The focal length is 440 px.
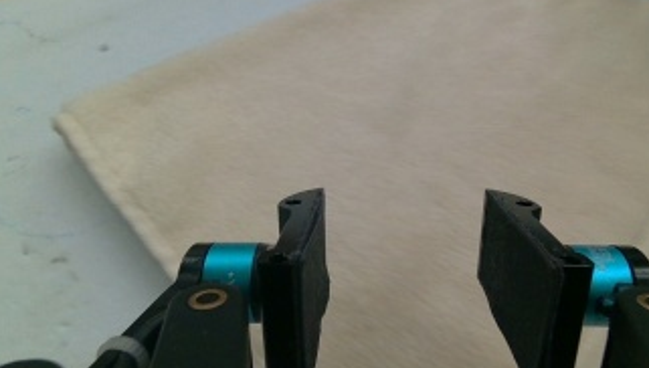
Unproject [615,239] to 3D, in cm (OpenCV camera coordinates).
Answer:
(12.5, 2.4, 17.7)

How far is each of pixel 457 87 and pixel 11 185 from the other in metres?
0.221

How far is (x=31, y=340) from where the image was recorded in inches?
6.06

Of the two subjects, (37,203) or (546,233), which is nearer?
(546,233)

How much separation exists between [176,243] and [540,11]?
0.286 m

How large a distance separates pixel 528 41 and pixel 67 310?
28.7cm

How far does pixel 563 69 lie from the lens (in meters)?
0.257

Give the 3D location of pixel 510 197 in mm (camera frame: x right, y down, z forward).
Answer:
(43, 3, 98)

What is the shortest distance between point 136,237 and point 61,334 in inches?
1.67

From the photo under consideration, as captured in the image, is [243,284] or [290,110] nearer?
[243,284]

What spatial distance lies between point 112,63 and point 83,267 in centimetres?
13.4

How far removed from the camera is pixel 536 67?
0.259m

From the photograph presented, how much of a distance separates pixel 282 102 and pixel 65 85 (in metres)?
0.114

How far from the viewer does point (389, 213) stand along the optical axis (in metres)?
0.188

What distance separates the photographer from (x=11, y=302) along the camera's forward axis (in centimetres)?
16.3

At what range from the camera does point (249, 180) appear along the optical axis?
200 mm

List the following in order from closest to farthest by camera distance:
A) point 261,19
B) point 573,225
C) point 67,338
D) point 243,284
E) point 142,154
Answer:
point 243,284 < point 67,338 < point 573,225 < point 142,154 < point 261,19

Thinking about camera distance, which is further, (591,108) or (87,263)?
(591,108)

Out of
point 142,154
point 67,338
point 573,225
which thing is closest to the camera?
point 67,338

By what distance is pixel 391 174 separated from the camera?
202 mm

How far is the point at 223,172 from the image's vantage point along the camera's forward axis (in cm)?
20.3

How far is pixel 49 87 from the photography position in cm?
24.4

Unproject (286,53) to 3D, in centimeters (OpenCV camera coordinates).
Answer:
(-2.2, -7.7, 26.5)
